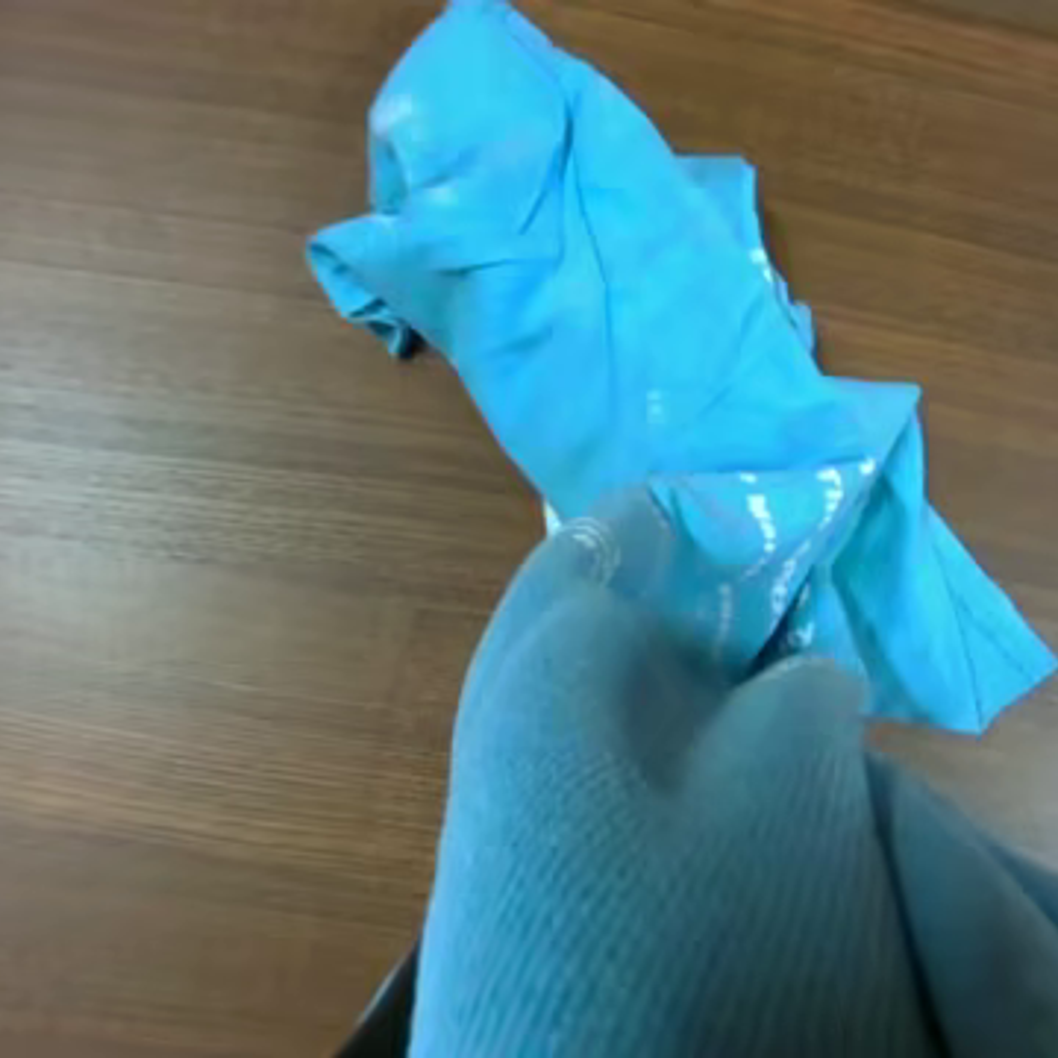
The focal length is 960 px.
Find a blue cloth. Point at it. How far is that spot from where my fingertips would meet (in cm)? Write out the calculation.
Where the fingertips would meet: pixel (545, 868), depth ≈ 9.5 cm
Blue cloth: pixel (556, 251), depth ≈ 33.5 cm
Ahead = object depth − fingertip depth = 33.5 − 9.5 = 24.0 cm
Right of the fingertips ≈ 0.2 cm
Down from the fingertips ≈ -13.2 cm
Straight-line distance = √(ahead² + right² + down²) = √(24.0² + 0.2² + (-13.2)²) = 27.4 cm
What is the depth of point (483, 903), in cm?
7.6
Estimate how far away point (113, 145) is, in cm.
37.0
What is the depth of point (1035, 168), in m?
0.396
